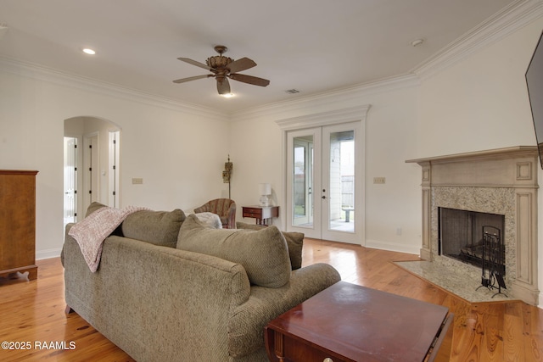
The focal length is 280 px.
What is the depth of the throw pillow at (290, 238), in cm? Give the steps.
Opposite edges: (236, 226), (304, 239)
Real span ≈ 39.3 cm
Apparent span = sqrt((304 - 236)^2 + (239 - 226)^2) = 69 px
Distance from the camera = focal length * real span / apparent span = 280 * 39.3 / 69 = 159.5 cm
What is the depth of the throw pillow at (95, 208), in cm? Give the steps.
Opposite edges: (85, 216), (107, 205)
Real span ≈ 21.3 cm
Apparent span = sqrt((107 - 85)^2 + (216 - 205)^2) = 25 px
Distance from the camera = focal length * real span / apparent span = 280 * 21.3 / 25 = 238.6 cm
